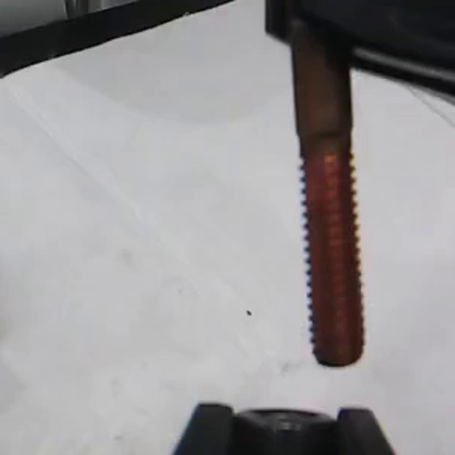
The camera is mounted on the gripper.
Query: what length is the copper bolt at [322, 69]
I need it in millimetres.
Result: 45mm
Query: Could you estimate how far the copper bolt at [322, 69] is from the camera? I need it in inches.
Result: 4in
